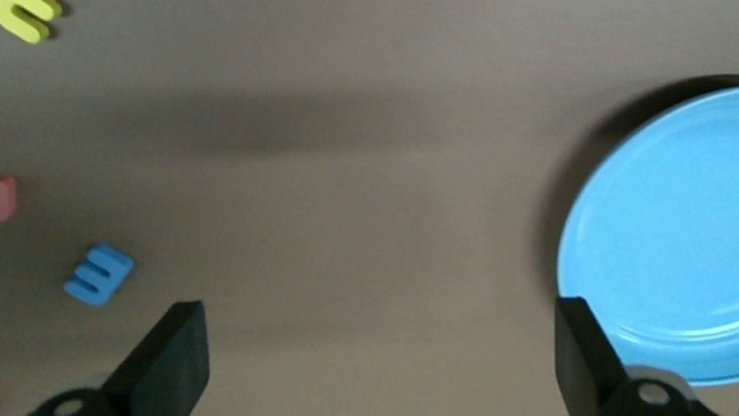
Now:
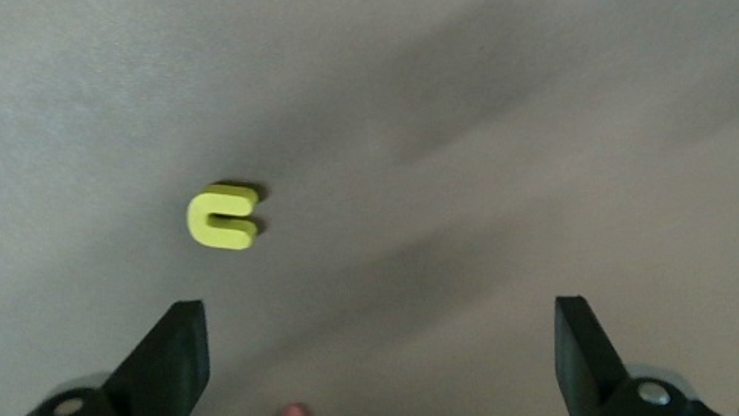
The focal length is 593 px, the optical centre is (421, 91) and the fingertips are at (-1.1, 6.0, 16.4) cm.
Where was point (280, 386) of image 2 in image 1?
[4, 157]
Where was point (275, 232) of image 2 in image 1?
[62, 43]
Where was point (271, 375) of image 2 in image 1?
[1, 146]
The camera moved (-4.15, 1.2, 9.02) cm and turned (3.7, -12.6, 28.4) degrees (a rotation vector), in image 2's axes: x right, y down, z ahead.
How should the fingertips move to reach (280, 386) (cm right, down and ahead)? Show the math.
Same point in image 1: (4, 157)
Lens distortion: small
Without the rotation = (4, 157) rotated by (-3.7, 12.6, -28.4) degrees = (245, 330)
Parallax in y = 330 − 386 = -56 px
Pixels from centre = 330 − 91 = 239 px
Depth = (focal length × move down − pixels from centre × move ahead) ÷ parallax = (593 × 1.2 − 239 × 9.02) ÷ (-56) = (711.6 − 2155.78) ÷ (-56) = -1444.18 ÷ (-56) = 25.8 cm
Right of the camera ≈ -6.3 cm
Down from the camera ≈ 12.9 cm
Offset = (right, down, depth) − fingertips = (-6.3, 12.9, 25.8) − (-1.1, 6.0, 16.4) = (-5.2, 6.9, 9.4) cm
Would closing now pinch that exact spot? no
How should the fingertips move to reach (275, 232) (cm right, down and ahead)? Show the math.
Same point in image 1: (62, 43)
Lens distortion: small, but the parallax is too slight for a reliable depth
Estimated depth ≈ 23.4 cm
Right of the camera = (x − centre x) × depth ÷ focal length = (275 − 421) × 23.4 ÷ 593 = -5.8 cm
Down from the camera = (y − centre y) × depth ÷ focal length = (232 − 91) × 23.4 ÷ 593 = 5.6 cm
Offset = (right, down, depth) − fingertips = (-5.8, 5.6, 23.4) − (-1.1, 6.0, 16.4) = (-4.7, -0.4, 7.0) cm
Would closing now pinch that exact spot? no
